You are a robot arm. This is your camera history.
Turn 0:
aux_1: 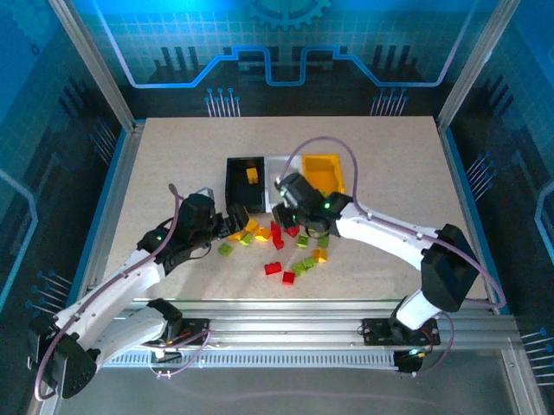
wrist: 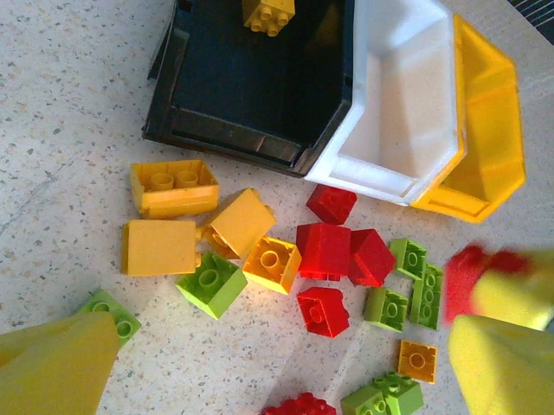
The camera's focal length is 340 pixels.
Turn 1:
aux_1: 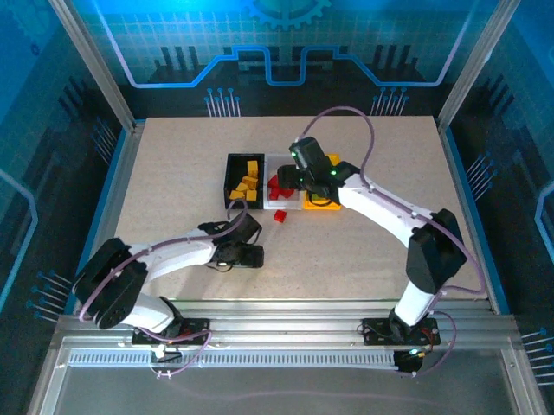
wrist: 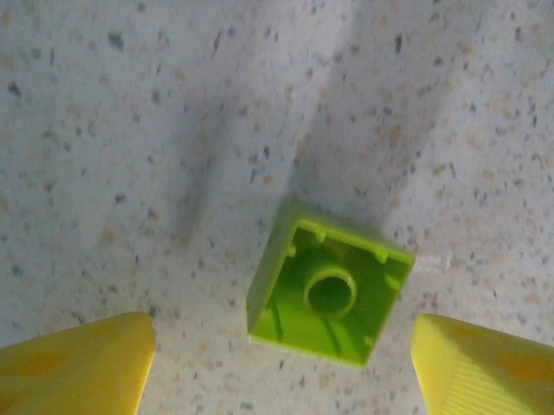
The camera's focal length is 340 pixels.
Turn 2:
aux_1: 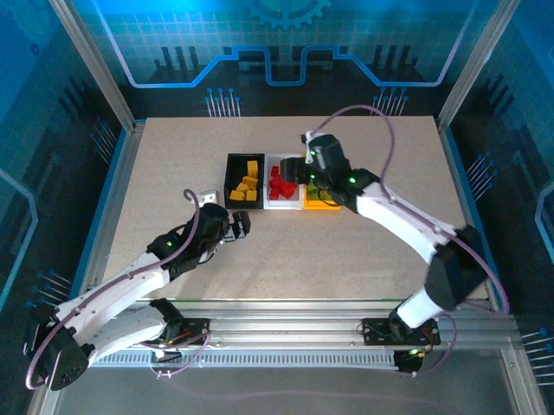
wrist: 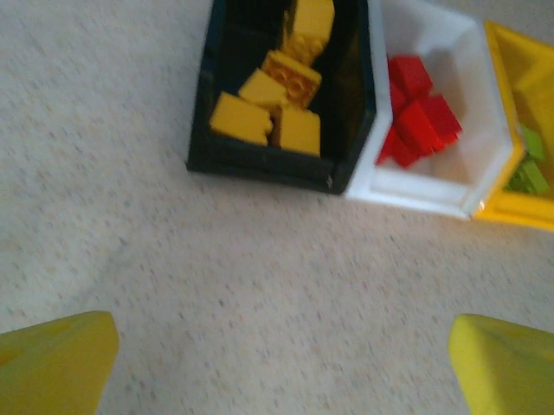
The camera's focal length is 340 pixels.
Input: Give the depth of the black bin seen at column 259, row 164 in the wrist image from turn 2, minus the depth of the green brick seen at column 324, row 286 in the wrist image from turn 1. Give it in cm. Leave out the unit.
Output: 15.0
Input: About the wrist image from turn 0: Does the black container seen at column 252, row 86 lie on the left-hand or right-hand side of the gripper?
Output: left
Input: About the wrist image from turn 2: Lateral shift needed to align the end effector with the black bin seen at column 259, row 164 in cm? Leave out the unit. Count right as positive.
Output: -1.6
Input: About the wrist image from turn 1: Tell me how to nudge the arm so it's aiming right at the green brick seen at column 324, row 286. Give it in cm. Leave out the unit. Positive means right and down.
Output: (+1.1, -1.3)
